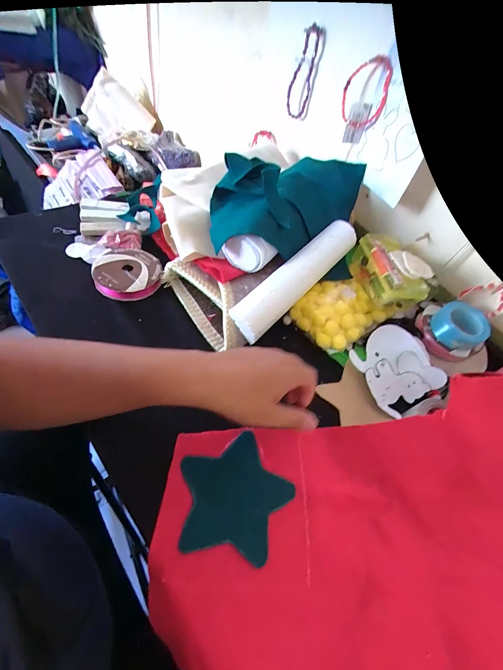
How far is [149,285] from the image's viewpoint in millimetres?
424

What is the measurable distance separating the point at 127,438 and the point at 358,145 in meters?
0.649

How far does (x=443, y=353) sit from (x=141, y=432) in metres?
0.507

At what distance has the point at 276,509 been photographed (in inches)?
11.44

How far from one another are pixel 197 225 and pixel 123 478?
0.444 meters

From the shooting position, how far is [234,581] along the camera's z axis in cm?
25.6

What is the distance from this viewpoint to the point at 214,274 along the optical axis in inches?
16.86

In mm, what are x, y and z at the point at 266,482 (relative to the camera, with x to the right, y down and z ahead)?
(16, 158, 305)

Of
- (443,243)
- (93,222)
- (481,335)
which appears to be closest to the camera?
(481,335)

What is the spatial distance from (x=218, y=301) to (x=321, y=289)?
0.164 metres

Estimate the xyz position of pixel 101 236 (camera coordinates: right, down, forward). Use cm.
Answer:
(-25.5, -16.8, 48.4)

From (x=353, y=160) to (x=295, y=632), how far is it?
64.9 cm

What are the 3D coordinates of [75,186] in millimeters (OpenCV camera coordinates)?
(-535, -451, 866)

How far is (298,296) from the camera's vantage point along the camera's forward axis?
0.407 meters

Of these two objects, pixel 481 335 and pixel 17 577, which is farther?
pixel 481 335

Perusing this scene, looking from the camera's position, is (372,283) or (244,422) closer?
(244,422)

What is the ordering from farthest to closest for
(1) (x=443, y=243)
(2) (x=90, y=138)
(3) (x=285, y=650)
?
(2) (x=90, y=138) > (1) (x=443, y=243) > (3) (x=285, y=650)

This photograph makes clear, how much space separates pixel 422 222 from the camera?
0.475 m

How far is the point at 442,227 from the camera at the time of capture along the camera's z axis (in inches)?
18.03

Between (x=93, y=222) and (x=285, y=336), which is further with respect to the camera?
(x=93, y=222)

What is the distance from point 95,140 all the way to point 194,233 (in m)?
0.889

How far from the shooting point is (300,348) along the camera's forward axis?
1.364 feet

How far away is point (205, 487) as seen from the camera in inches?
11.62
